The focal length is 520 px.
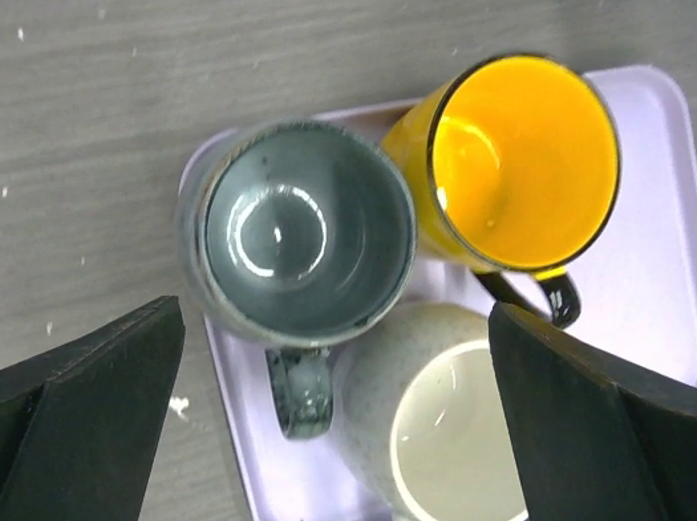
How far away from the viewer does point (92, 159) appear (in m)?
0.242

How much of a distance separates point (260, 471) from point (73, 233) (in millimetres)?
149

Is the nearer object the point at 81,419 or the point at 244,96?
the point at 81,419

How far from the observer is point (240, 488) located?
0.266 meters

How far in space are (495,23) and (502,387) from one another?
0.238 metres

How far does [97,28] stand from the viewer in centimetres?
24.0

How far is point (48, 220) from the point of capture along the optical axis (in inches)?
9.35

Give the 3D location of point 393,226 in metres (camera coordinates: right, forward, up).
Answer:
(0.018, 0.206, 0.014)

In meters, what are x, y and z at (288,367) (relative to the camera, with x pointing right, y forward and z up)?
(-0.022, 0.195, -0.040)

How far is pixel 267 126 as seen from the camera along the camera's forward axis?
177 millimetres

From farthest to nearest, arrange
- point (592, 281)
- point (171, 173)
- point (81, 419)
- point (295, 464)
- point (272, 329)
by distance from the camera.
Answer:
point (592, 281) → point (295, 464) → point (171, 173) → point (272, 329) → point (81, 419)

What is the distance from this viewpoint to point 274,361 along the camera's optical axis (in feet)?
0.694

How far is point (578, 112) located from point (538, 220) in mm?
54

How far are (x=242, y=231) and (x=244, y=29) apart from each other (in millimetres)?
103

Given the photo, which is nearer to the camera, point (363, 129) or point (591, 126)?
point (591, 126)

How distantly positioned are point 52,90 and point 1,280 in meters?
0.090

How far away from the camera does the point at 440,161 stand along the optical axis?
0.928ft

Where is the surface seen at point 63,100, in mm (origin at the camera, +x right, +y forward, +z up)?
(-133, 238, 75)

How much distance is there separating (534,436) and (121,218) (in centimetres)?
20.7

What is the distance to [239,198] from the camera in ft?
0.800

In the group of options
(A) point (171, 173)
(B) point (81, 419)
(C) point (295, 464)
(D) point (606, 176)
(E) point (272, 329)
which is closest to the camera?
(B) point (81, 419)

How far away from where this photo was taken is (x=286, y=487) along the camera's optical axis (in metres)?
0.271
